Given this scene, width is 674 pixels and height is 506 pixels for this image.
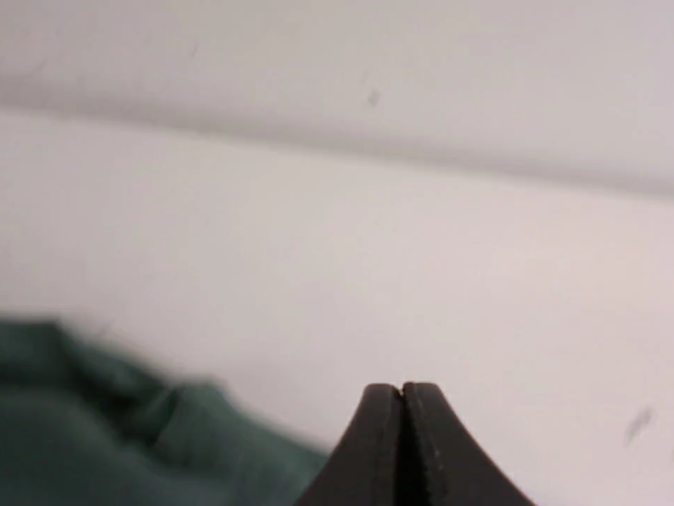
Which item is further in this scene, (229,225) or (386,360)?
(229,225)

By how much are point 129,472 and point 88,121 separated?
0.615 ft

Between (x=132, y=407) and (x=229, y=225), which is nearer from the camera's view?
(x=132, y=407)

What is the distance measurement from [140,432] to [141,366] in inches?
0.98

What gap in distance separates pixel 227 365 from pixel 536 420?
0.11 metres

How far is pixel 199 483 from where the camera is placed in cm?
20.3

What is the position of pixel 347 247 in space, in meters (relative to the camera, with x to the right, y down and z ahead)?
(0.004, -0.002, 0.258)

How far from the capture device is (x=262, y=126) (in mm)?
313

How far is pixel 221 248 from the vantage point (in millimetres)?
264

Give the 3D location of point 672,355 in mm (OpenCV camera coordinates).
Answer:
(116, 36, 214)

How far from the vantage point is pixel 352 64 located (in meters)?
0.29

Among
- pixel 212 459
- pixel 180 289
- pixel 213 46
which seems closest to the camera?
pixel 212 459

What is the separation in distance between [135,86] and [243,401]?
0.642 feet

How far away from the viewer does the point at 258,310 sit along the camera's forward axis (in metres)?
0.24

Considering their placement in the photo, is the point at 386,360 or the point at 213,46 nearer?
the point at 386,360

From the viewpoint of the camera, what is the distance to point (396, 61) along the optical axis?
0.925ft

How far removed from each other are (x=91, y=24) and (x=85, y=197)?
0.313ft

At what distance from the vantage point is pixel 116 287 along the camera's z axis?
25.6 centimetres

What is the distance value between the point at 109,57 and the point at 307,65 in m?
0.11

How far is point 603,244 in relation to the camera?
0.811ft

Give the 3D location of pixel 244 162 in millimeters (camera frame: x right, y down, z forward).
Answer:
(-42, -41, 296)

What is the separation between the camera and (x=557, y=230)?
254 millimetres

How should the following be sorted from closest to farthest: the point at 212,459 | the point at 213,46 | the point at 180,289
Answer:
the point at 212,459
the point at 180,289
the point at 213,46
